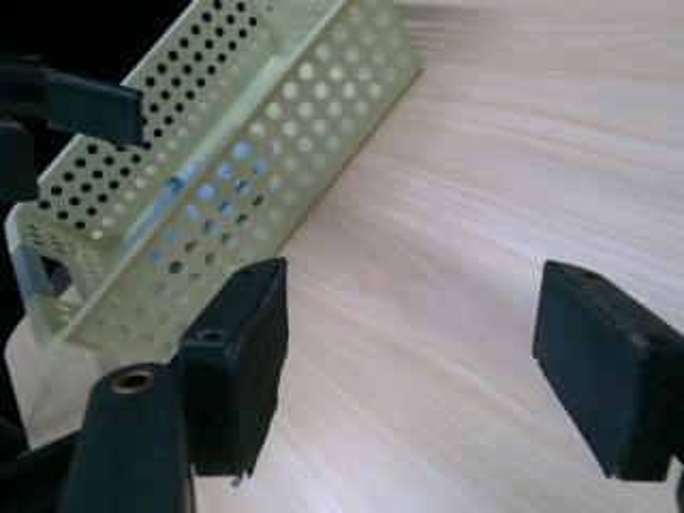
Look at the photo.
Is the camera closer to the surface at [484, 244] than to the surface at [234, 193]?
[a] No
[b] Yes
b
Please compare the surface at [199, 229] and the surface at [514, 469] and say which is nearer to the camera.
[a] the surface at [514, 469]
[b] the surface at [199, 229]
a
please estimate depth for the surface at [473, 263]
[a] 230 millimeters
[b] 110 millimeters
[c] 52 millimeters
a
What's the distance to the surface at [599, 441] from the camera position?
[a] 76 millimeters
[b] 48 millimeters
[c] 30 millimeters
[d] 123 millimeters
a
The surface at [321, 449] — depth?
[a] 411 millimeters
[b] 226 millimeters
b
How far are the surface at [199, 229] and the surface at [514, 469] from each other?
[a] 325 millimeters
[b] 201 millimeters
b
